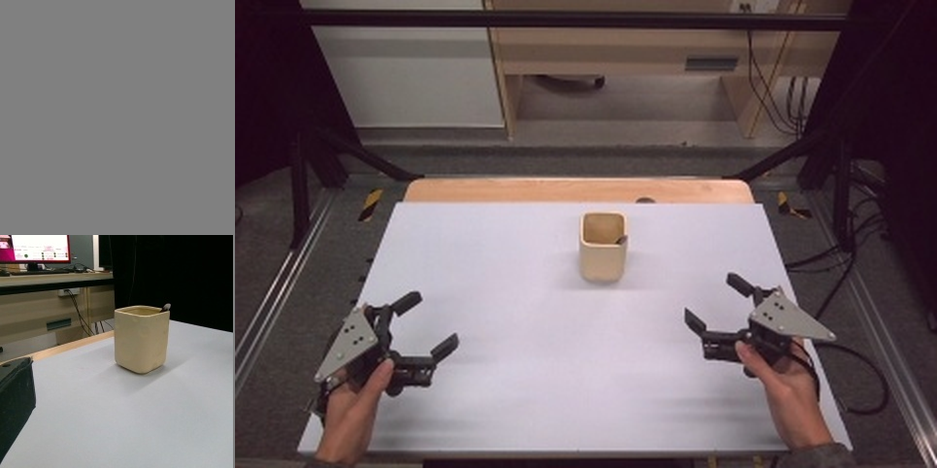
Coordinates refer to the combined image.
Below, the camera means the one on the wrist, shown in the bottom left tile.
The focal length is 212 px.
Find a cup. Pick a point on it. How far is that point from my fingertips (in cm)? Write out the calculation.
Where the fingertips would meet: at (130, 365), depth ~ 11.4 cm
Cup: at (142, 338), depth ~ 35.1 cm
Ahead = object depth - fingertip depth = 35.1 - 11.4 = 23.7 cm
Right of the fingertips ~ 3.9 cm
Down from the fingertips ~ -2.9 cm
Straight-line distance = sqrt(ahead**2 + right**2 + down**2) = sqrt(23.7**2 + 3.9**2 + (-2.9)**2) = 24.2 cm
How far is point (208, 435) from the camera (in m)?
0.247
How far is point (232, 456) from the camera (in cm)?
21.8
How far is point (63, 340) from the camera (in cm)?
211.6
